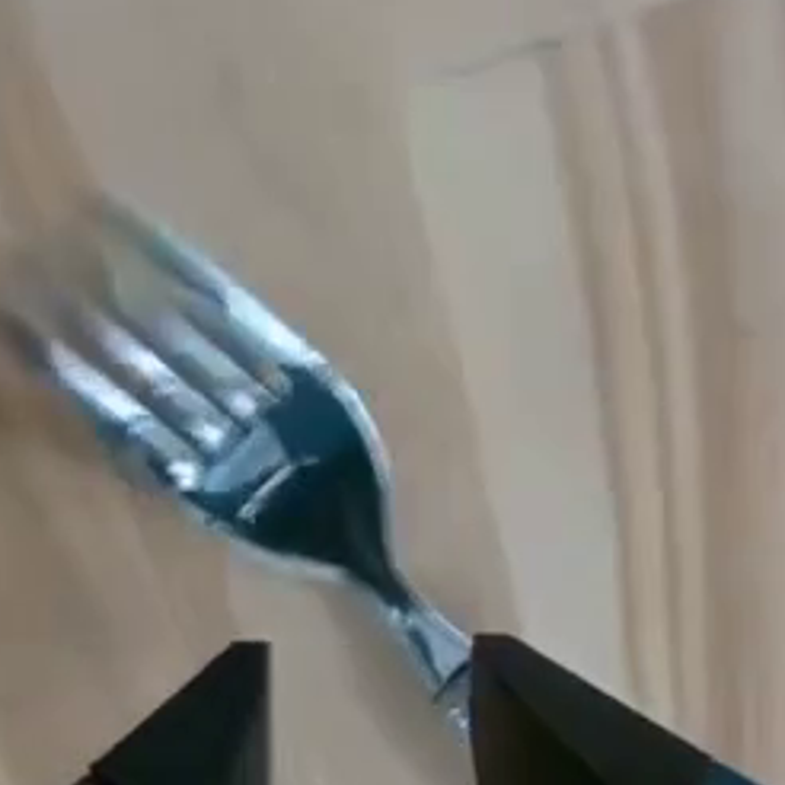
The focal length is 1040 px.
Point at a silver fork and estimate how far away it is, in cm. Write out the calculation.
Location: (228, 438)
Opposite edges: (221, 532), (344, 381)
Size in pixels = √((344 − 221)² + (532 − 381)²) = 195 px
Physical size ≈ 2.4 cm
Depth = focal length × physical size / size in pixels = 1040 × 2.4 / 195 = 12.8 cm
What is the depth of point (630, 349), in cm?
12.8
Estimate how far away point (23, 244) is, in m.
0.117
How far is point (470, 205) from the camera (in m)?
0.120
